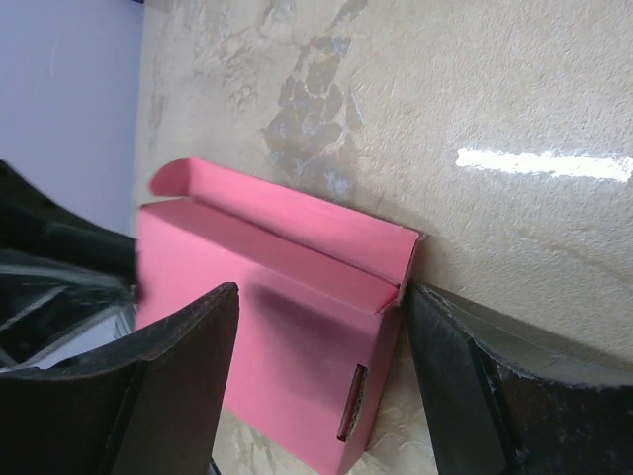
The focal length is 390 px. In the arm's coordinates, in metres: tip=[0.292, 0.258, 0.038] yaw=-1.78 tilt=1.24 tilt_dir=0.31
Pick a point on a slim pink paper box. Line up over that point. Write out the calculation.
Slim pink paper box: at (319, 267)
Spot straight below the gripper: (320, 290)
Error right in the image ≈ -0.001 m
Error up in the image ≈ 0.009 m
Image right, in the arm's axes = (cos(yaw), sin(yaw)) = (cos(-1.78), sin(-1.78)) = (-0.208, -0.978)
Image up, in the arm's axes = (-sin(yaw), cos(yaw)) = (0.978, -0.208)
Move = error right · image right + error up · image up = -0.001 · (-0.208, -0.978) + 0.009 · (0.978, -0.208) = (0.009, -0.001) m
Target = tip + move = (0.292, 0.258) + (0.009, -0.001) = (0.301, 0.257) m
Distance to move = √(0.009² + (-0.001)²) = 0.009 m
Lined up before the move (within 0.02 m)? 0.009 < 0.02, so yes
